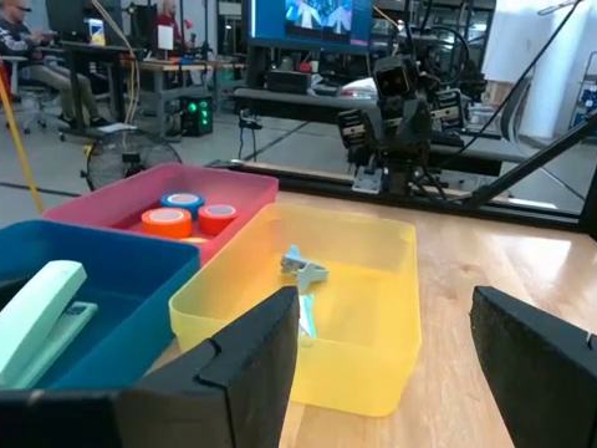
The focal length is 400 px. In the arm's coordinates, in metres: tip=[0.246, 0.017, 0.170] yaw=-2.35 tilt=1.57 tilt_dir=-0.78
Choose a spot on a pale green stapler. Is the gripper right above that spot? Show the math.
Pale green stapler: at (24, 330)
Spot straight below the gripper: below the image
Error right in the image ≈ -0.220 m
Error up in the image ≈ 0.139 m
Image right, in the arm's axes = (cos(yaw), sin(yaw)) = (cos(-2.35), sin(-2.35)) = (-0.703, -0.711)
Image up, in the arm's axes = (-sin(yaw), cos(yaw)) = (0.711, -0.703)
Move = error right × image right + error up × image up = -0.220 × (-0.703, -0.711) + 0.139 × (0.711, -0.703) = (0.253, 0.059) m
Goal = tip + move = (0.246, 0.017) + (0.253, 0.059) = (0.499, 0.076) m
Distance to move = √(0.253² + 0.059²) = 0.260 m
Lined up (within 0.02 m)? 0.260 ≥ 0.02, so no
